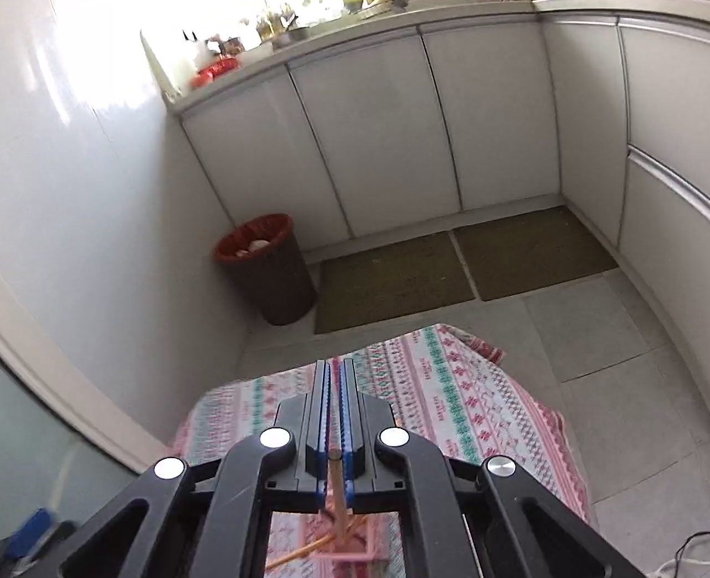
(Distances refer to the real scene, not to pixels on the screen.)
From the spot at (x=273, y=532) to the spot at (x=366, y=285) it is 0.84m.
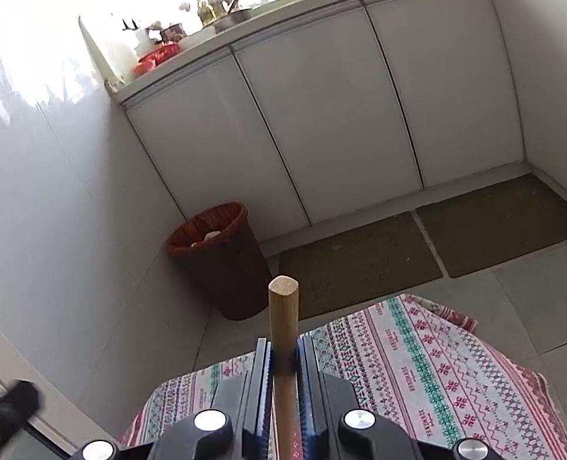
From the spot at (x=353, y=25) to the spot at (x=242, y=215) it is 0.62m.
